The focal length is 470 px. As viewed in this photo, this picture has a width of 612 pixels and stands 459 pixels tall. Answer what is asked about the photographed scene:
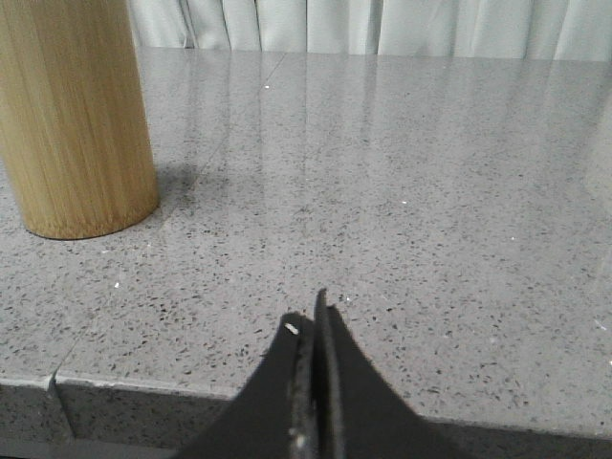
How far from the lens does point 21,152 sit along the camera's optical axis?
245mm

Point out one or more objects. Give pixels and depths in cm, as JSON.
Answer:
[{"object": "bamboo cylinder", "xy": [72, 115], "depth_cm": 23.8}]

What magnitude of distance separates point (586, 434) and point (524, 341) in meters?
0.045

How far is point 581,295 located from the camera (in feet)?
0.760

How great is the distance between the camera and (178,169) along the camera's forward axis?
1.165ft

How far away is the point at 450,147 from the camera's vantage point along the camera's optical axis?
397mm

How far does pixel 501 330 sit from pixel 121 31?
0.775 feet

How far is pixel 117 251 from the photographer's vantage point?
0.261 m

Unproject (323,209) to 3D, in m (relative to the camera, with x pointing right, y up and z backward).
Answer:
(0.013, 0.006, -0.303)

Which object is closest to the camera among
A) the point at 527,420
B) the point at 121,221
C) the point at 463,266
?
the point at 527,420

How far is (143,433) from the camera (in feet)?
0.629

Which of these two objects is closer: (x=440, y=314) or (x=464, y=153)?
(x=440, y=314)

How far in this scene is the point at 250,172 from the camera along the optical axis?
1.159 ft

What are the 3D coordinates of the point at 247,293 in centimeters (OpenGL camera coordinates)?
(-2.7, -3.7, -23.1)

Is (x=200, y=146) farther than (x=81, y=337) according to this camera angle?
Yes

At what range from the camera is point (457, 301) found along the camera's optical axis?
0.227 m

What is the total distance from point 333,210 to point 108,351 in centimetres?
15.8

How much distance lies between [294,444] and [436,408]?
0.128 metres
